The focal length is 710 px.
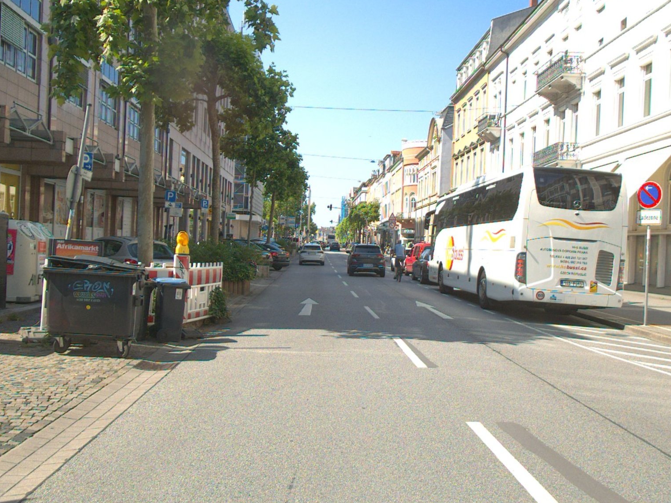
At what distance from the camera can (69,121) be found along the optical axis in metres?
30.2

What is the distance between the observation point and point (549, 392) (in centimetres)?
763

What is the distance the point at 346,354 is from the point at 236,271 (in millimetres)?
11194

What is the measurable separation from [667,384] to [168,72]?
9.33 meters

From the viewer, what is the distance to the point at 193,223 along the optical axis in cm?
6483

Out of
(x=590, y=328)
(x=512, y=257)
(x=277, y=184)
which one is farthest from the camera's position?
(x=277, y=184)

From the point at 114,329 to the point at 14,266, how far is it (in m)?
5.41

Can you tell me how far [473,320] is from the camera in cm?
1545

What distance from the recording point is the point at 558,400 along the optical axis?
23.8 feet

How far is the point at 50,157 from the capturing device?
71.0 feet

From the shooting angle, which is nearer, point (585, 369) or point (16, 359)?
point (16, 359)

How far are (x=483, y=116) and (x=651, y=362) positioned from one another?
154 feet

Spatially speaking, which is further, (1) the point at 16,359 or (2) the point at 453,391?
(1) the point at 16,359

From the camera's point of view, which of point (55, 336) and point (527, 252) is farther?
point (527, 252)

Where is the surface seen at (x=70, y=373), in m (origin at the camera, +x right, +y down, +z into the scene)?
(-3.01, 1.32, 8.06)

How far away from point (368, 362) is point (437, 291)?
16263mm

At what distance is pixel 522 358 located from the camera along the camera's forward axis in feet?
32.7

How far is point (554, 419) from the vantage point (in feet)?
21.2

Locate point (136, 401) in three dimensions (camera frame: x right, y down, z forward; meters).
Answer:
(-1.95, 1.40, 6.97)

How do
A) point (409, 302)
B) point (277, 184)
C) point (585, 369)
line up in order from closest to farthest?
point (585, 369)
point (409, 302)
point (277, 184)

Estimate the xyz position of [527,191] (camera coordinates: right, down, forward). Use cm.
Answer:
(438, -130, 1635)

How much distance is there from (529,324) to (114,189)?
78.4 ft

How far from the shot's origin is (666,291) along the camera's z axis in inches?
999
